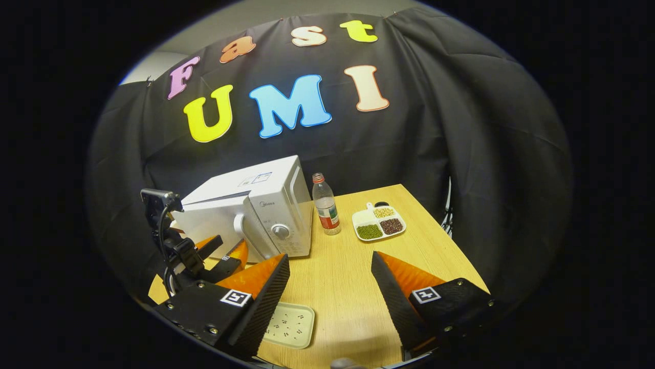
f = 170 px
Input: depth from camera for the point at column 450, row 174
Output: 679 mm.
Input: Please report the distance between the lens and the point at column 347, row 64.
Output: 572 mm.
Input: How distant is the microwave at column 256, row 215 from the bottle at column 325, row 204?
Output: 187 mm.
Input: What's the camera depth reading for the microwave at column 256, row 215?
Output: 339 mm.
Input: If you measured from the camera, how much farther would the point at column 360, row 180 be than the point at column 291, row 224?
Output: 442 mm.
